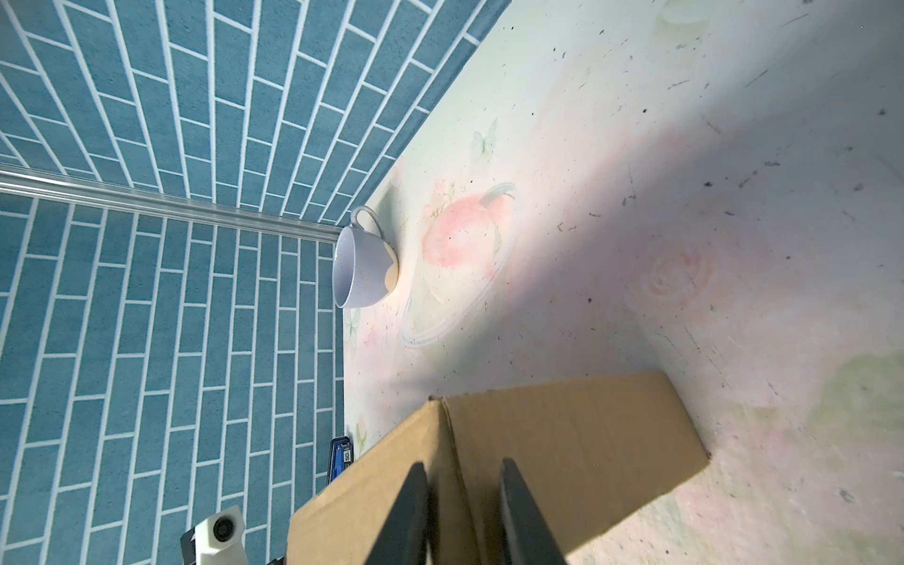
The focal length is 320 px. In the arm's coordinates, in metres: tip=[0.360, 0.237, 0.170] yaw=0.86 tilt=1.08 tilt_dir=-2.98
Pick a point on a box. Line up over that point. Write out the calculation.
Box: pixel (601, 440)
Where the gripper would land: (634, 424)
Error right in the image ≈ 0.006 m (as if seen from straight overhead; perspective puts the point's pixel left of the landing spot)
Error up in the image ≈ 0.000 m
Image right, in the arm's axes = (cos(yaw), sin(yaw)) = (cos(0.86), sin(0.86)) = (0.652, 0.758)
Image up, in the arm's axes = (-sin(yaw), cos(yaw)) = (-0.758, 0.652)
Move = error right × image right + error up × image up = 0.006 × (0.652, 0.758) + 0.000 × (-0.758, 0.652) = (0.004, 0.005) m
Goal = tip + move = (0.360, 0.237) + (0.004, 0.005) = (0.364, 0.242) m
Length of the move = √(0.004² + 0.005²) = 0.006 m
Lined up before the move (within 0.02 m)? 0.006 < 0.02, so yes
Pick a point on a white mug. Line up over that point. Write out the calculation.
White mug: pixel (365, 262)
Where the gripper would land: (634, 424)
Error right in the image ≈ -0.366 m
Error up in the image ≈ 0.139 m
Image right, in the arm's axes = (cos(yaw), sin(yaw)) = (cos(0.86), sin(0.86)) = (0.652, 0.758)
Image up, in the arm's axes = (-sin(yaw), cos(yaw)) = (-0.758, 0.652)
Move = error right × image right + error up × image up = -0.366 × (0.652, 0.758) + 0.139 × (-0.758, 0.652) = (-0.344, -0.187) m
Goal = tip + move = (0.360, 0.237) + (-0.344, -0.187) = (0.016, 0.050) m
Length of the move = √((-0.344)² + (-0.187)²) = 0.392 m
Lined up before the move (within 0.02 m)? 0.392 ≥ 0.02, so no
